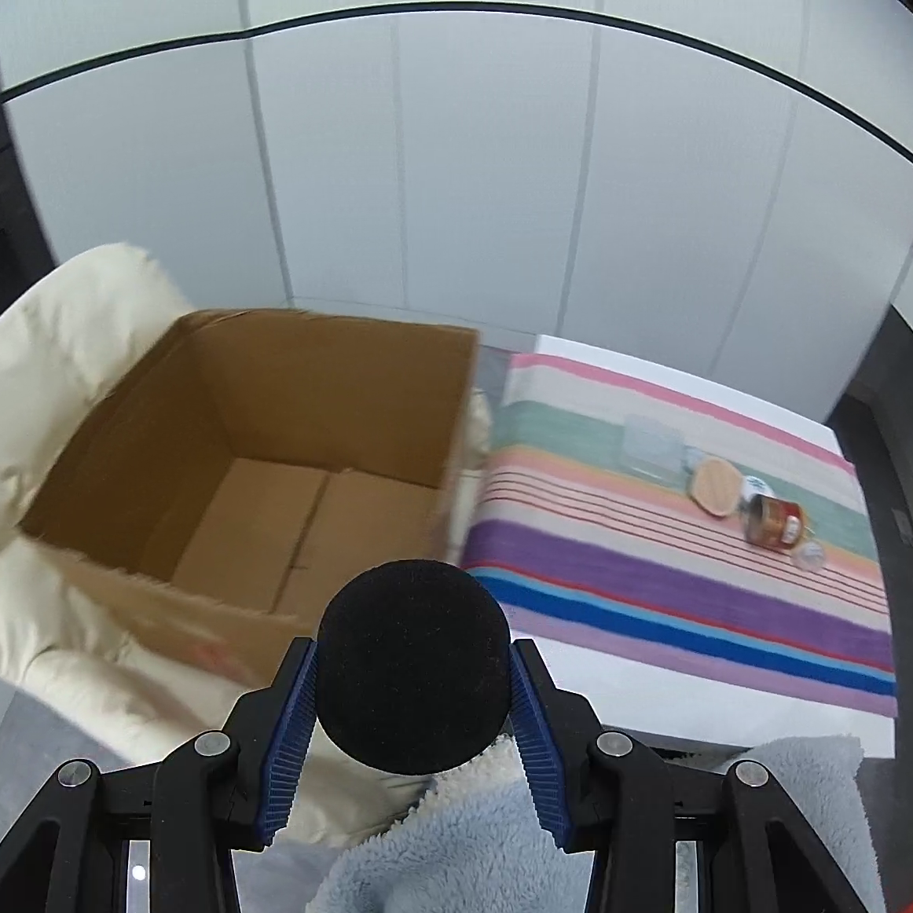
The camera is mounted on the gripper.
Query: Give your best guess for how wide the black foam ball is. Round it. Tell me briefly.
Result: Approximately 2 inches.
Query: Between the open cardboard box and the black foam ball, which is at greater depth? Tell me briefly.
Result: Farther: the open cardboard box
